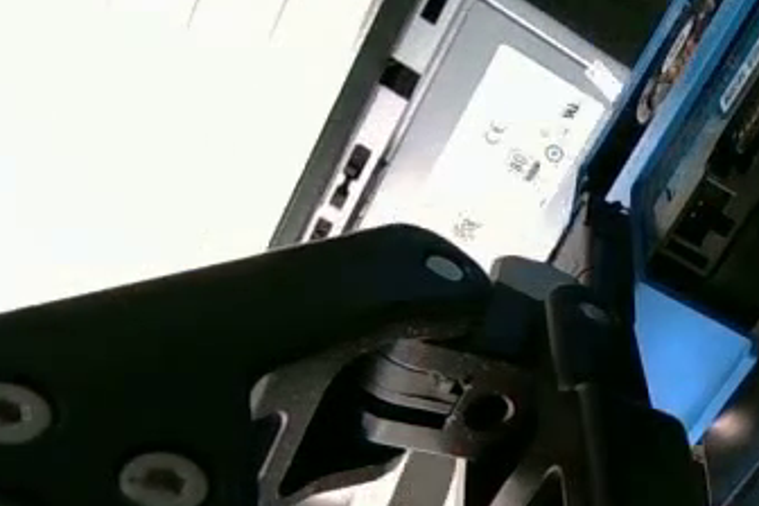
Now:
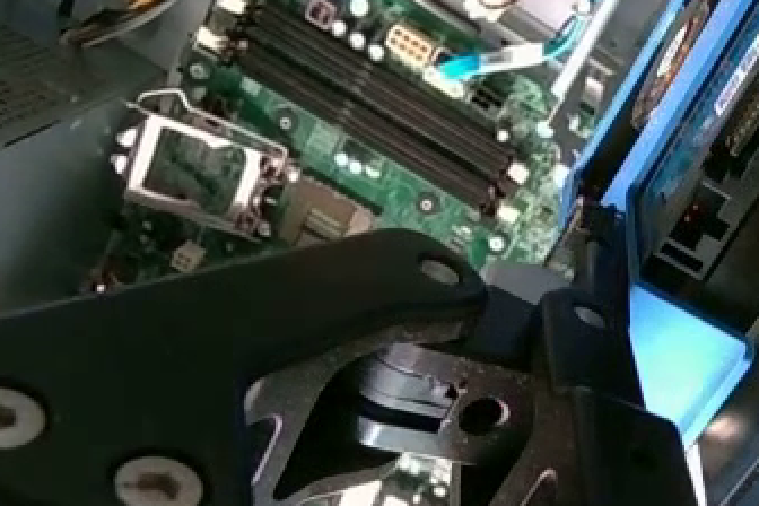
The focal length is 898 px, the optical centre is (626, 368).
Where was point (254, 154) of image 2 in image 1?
hidden
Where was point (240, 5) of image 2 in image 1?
out of view
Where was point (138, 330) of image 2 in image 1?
on the gripper
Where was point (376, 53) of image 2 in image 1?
out of view
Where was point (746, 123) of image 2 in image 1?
moved
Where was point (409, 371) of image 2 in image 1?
moved
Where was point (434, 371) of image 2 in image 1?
moved
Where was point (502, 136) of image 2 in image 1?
out of view
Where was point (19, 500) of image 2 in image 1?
on the gripper
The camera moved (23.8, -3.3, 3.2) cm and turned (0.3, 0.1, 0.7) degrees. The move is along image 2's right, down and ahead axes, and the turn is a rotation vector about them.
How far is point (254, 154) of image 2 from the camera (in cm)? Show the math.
Same point in image 1: hidden, so can't triangulate
Depth by eye ≈ 42.7 cm
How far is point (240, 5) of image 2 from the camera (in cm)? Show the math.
Same point in image 1: out of view, so can't triangulate
Depth by eye ≈ 38.3 cm
